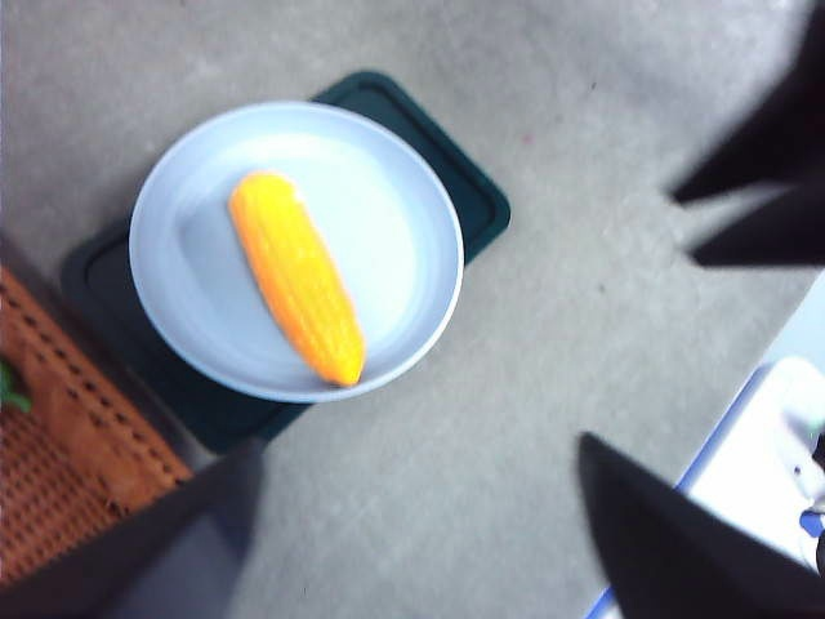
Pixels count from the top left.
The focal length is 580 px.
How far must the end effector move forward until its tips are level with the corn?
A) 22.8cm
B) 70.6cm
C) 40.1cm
A
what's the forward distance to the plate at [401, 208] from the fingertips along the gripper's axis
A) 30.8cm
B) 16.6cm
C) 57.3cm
A
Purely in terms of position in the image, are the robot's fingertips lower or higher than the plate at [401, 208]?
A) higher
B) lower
B
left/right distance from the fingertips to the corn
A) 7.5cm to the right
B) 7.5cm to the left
B
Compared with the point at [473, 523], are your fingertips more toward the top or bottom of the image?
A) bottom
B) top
B
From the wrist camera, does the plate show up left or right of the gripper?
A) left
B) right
A
